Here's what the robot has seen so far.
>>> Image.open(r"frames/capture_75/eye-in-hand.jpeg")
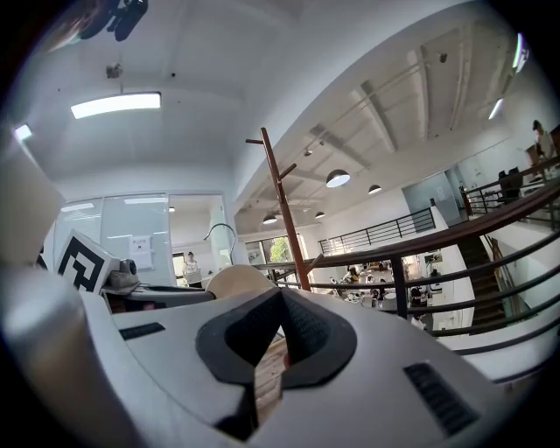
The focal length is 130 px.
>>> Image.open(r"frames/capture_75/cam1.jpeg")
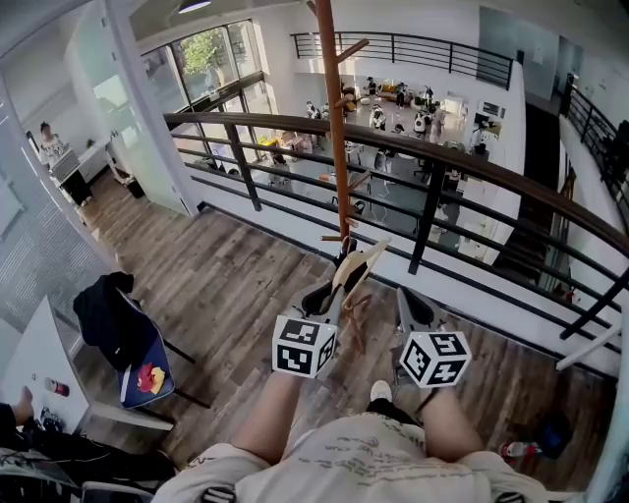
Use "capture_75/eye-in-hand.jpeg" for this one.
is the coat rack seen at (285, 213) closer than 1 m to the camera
Yep.
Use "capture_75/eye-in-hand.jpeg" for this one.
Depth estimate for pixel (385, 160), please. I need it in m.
As far as I can tell, pixel (385, 160) is 4.03 m from the camera.
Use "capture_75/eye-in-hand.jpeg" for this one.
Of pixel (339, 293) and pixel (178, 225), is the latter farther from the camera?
Nope.
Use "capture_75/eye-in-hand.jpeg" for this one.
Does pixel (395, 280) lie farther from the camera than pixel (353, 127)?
Nope.
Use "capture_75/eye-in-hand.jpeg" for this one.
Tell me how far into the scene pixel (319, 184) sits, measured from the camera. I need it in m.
Pixel (319, 184) is at a depth of 5.22 m.
